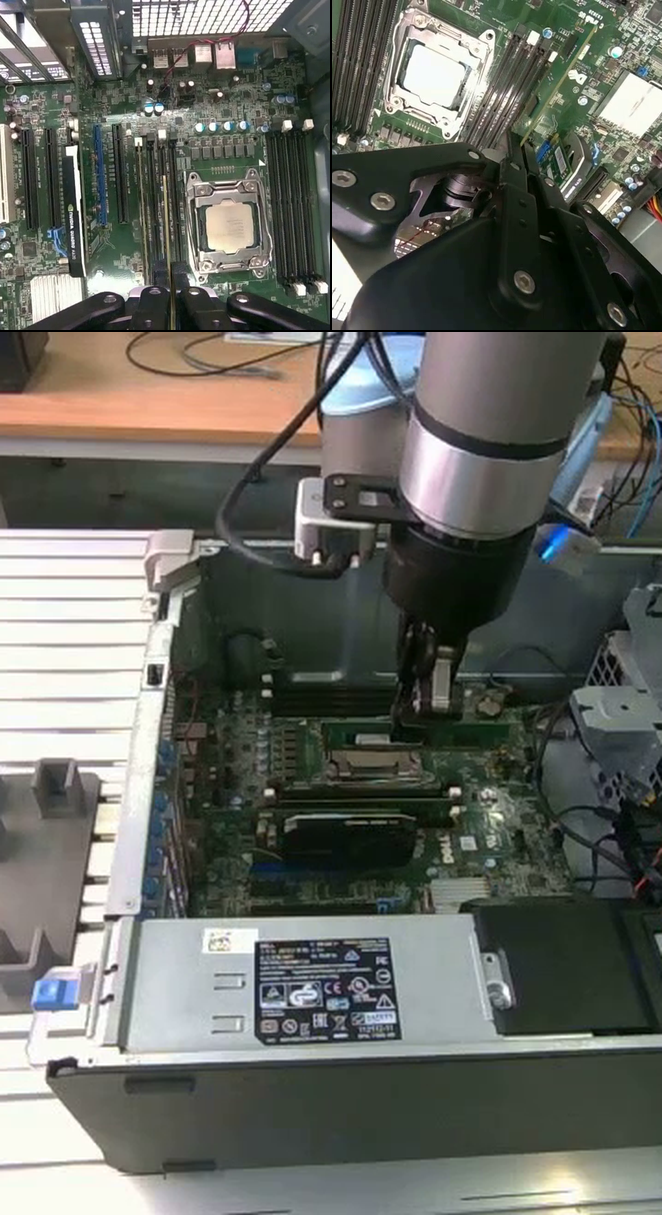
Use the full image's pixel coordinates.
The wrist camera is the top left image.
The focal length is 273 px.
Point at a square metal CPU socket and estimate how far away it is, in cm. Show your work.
Pixel: (229, 227)
Edge pixels: (226, 181), (231, 271)
Size in pixels = sqrt((231 - 226)**2 + (271 - 181)**2) = 90 px
Actual size ~ 8.3 cm
Depth = focal length * actual size / size in pixels = 273 * 8.3 / 90 = 25.2 cm
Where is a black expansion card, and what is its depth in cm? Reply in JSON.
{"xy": [74, 207], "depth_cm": 18.0}
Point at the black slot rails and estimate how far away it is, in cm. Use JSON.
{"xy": [152, 207], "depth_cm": 25.0}
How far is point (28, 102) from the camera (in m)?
0.25
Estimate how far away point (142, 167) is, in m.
0.25
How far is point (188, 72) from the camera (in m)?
0.25
